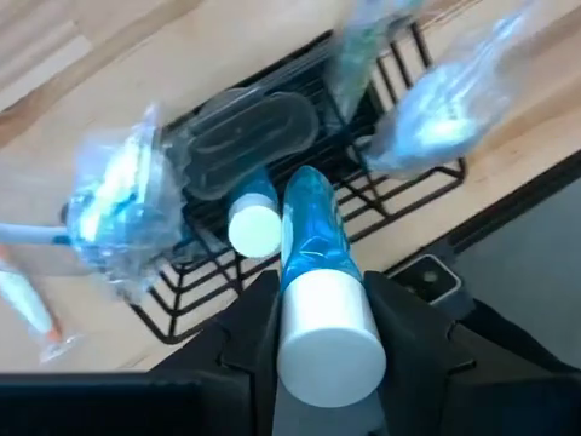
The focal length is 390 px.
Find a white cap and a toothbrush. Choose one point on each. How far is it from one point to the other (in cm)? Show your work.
White cap: pixel (332, 362), depth ≈ 7.9 cm
Toothbrush: pixel (15, 286), depth ≈ 25.2 cm
Gap across the image ≈ 18.4 cm
Depth gap = 25.2 - 7.9 = 17.3 cm
Total distance = √(gap across the image² + depth gap²) = √(18.4² + 17.3²) = 25.3 cm
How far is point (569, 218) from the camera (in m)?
1.35
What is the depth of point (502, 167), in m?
0.29
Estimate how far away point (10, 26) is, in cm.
20.7
